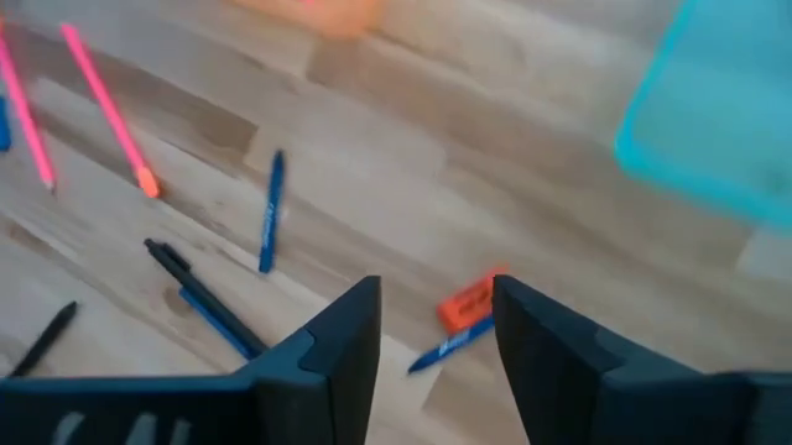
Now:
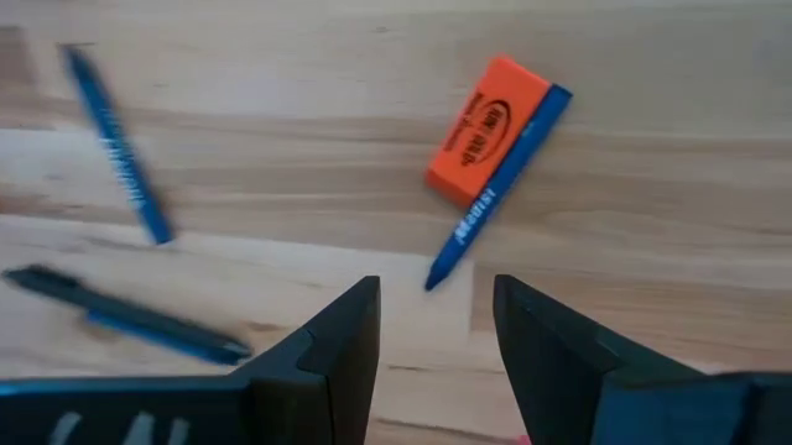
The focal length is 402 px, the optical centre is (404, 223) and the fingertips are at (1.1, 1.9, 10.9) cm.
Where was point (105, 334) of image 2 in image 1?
[181, 307]
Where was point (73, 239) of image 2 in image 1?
[204, 241]
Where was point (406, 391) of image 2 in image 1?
[380, 438]
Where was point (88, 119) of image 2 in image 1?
[264, 186]
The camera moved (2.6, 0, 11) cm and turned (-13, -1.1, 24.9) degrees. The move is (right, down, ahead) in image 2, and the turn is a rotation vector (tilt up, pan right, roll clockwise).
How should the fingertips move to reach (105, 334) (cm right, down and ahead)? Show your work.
Match in image 1: (181, 307)
Lens distortion: small
Without the rotation = (181, 307) rotated by (13, 1.1, -24.9) degrees = (234, 296)
Parallax in x = 234 - 105 = 129 px
Pixels from centre = 234 - 404 = -170 px
Depth = (focal length · move right - pixels from centre · move ahead) / parallax = (402 · 2.6 - (-170) · 11) / 129 = (1045.2 - (-1870)) / 129 = 2915.2 / 129 = 22.6 cm
Right of the camera ≈ -17.0 cm
Down from the camera ≈ 6.3 cm
Offset = (right, down, depth) - fingertips = (-17.0, 6.3, 22.6) - (1.1, 1.9, 10.9) = (-18.1, 4.4, 11.7) cm
Between the fingers? no
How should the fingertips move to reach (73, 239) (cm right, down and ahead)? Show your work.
Match in image 1: (204, 241)
Lens distortion: small
Without the rotation = (204, 241) rotated by (13, 1.1, -24.9) degrees = (221, 233)
Parallax in x = 221 - 73 = 148 px
Pixels from centre = 221 - 404 = -183 px
Depth = (focal length · move right - pixels from centre · move ahead) / parallax = (402 · 2.6 - (-183) · 11) / 148 = (1045.2 - (-2013)) / 148 = 3058.2 / 148 = 20.7 cm
Right of the camera ≈ -17.3 cm
Down from the camera ≈ 0.8 cm
Offset = (right, down, depth) - fingertips = (-17.3, 0.8, 20.7) - (1.1, 1.9, 10.9) = (-18.4, -1.1, 9.8) cm
Between the fingers? no
